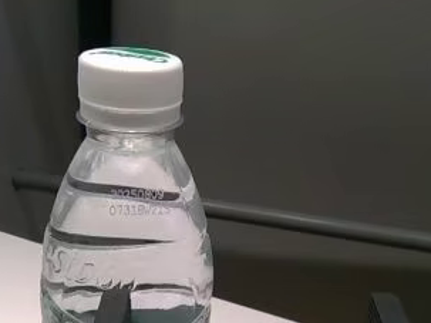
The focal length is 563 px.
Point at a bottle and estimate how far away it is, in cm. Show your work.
Pixel: (127, 276)
Opposite edges: (43, 241), (210, 241)
Size in pixels = 210 - 43 = 167 px
Actual size ≈ 5.6 cm
Distance from the camera = focal length · actual size / size in pixels = 563 · 5.6 / 167 = 18.9 cm
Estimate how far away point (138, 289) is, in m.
0.179
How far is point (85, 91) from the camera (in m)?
0.167
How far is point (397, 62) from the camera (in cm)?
72.0
